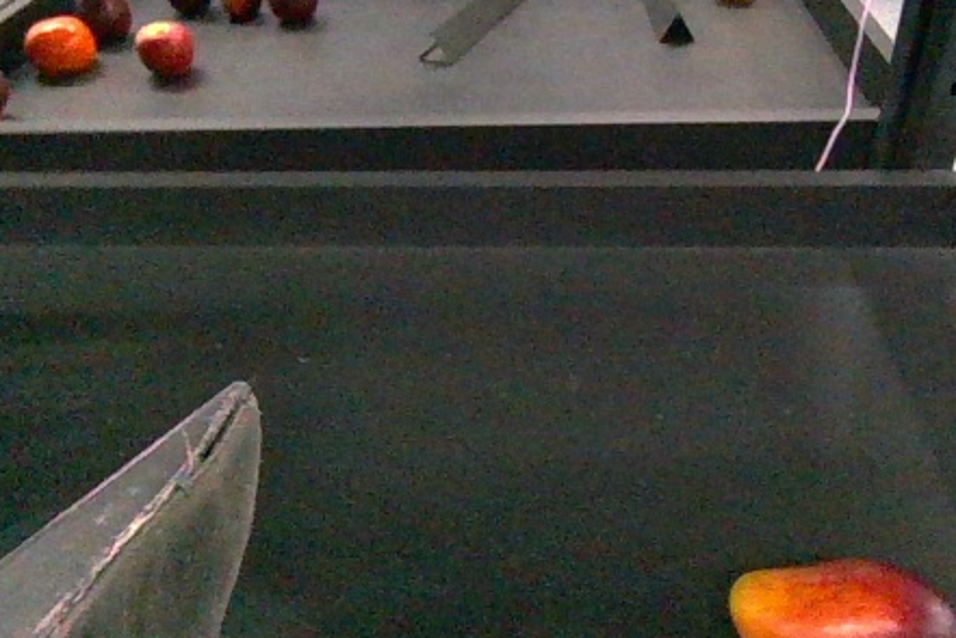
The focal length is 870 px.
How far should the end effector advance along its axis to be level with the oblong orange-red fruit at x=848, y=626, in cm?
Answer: approximately 21 cm
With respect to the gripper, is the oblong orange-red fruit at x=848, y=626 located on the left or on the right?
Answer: right
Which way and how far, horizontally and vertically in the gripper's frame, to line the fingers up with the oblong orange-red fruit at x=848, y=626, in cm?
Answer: right: 15 cm, down: 34 cm
